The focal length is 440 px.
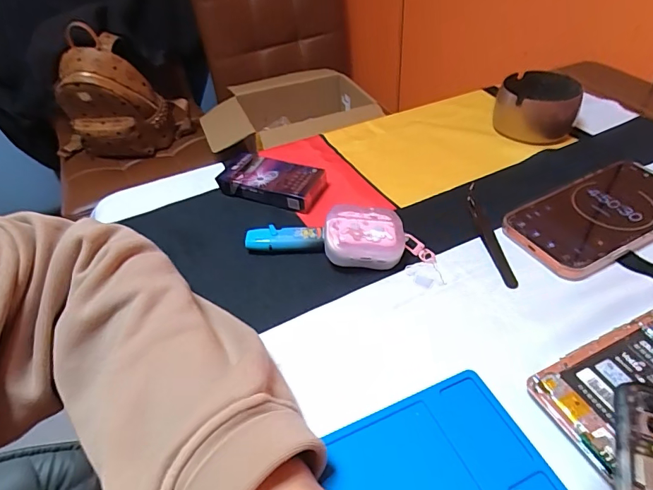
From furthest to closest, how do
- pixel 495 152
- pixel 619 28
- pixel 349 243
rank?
pixel 619 28 → pixel 495 152 → pixel 349 243

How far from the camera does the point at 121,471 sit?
0.712ft

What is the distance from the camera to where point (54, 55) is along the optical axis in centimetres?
97.3

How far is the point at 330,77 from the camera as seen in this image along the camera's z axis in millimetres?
1114

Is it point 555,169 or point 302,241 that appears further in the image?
point 555,169

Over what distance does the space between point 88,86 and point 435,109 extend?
30.92 inches

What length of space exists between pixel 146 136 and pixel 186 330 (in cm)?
97.7

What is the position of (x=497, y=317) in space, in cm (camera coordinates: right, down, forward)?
(12.8, 5.4, 32.7)

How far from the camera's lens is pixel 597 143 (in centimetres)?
48.7

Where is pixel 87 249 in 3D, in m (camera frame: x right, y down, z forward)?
(-0.163, 0.003, 0.296)

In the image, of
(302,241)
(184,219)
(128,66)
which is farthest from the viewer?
(128,66)

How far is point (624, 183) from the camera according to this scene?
15.97 inches

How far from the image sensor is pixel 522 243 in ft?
1.212

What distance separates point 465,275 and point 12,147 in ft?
4.632

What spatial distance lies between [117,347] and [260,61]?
3.705 feet

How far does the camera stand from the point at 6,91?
117.8cm

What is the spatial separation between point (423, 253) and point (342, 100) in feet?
2.765

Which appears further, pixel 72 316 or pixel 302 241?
pixel 302 241

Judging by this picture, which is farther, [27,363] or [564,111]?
[564,111]

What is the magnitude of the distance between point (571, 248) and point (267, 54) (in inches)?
42.04

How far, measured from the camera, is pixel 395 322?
0.333 metres

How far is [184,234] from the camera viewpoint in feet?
1.360

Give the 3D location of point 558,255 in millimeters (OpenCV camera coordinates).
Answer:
(185, 9, 347)
